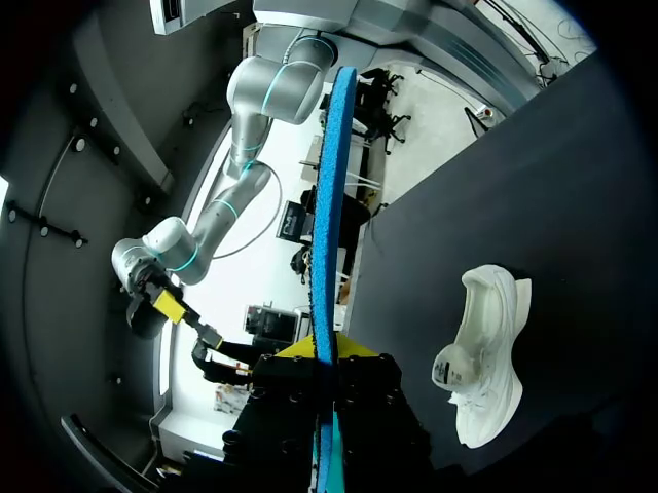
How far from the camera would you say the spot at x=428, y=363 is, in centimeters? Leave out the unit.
40.1
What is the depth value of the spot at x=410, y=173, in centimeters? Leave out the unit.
219.5
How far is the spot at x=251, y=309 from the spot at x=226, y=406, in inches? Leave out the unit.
70.3
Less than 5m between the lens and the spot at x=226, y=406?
Yes.
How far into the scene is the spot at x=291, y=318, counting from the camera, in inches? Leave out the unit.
102.3
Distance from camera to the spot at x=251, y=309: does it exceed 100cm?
Yes.
